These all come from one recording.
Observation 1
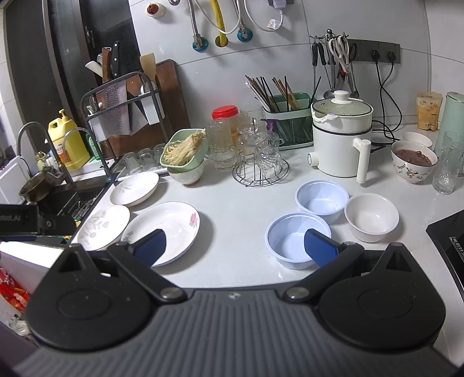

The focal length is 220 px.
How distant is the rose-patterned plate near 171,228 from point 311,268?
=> 326 millimetres.
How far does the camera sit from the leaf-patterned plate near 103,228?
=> 539 millimetres.
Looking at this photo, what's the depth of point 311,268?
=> 339 millimetres.
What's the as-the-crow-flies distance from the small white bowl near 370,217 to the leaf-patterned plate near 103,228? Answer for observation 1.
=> 703 millimetres.
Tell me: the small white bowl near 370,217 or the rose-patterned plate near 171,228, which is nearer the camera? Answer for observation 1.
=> The small white bowl.
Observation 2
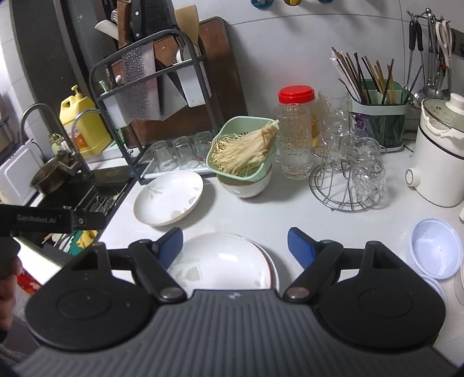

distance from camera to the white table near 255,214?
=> 424 millimetres.
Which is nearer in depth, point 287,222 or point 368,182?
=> Point 368,182.
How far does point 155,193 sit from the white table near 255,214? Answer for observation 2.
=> 277 millimetres.
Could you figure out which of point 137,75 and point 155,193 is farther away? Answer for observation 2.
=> Point 155,193.
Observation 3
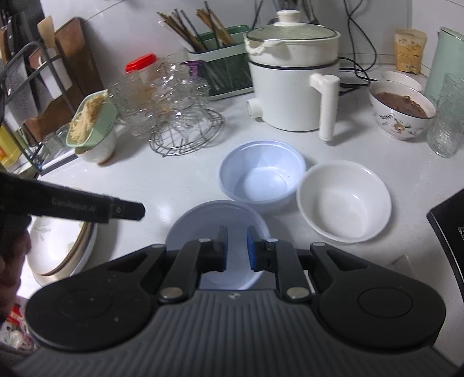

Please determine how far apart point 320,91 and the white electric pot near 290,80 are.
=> 52 millimetres.
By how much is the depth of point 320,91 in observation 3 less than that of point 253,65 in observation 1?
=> 386 millimetres.
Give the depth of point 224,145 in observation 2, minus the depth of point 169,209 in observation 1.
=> -73 millimetres.
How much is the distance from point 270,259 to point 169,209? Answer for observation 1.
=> 284 millimetres.
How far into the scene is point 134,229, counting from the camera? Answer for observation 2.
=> 463 millimetres.
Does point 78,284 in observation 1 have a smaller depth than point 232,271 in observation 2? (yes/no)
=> Yes.
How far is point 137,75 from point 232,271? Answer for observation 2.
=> 444 millimetres.
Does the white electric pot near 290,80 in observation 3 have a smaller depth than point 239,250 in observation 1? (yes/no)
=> Yes.
